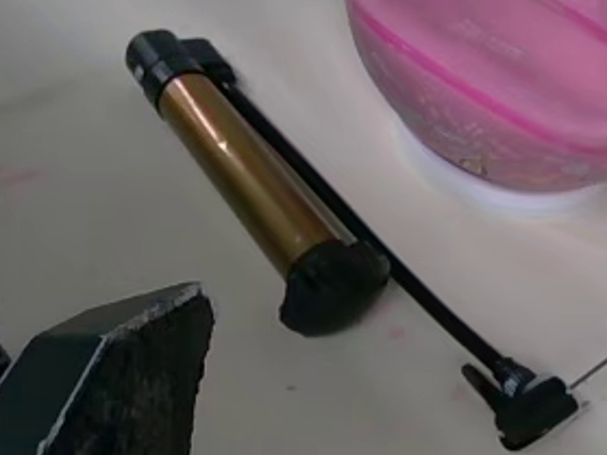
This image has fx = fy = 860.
Q1. In the real world, how wide is the gold cylinder seen at (x=270, y=205) (mm)? Digits only.
A1. 27

Q2. Please report the distance between the lens and the gold cylinder seen at (x=270, y=205). I need it in mm. Digits only.
A2. 351

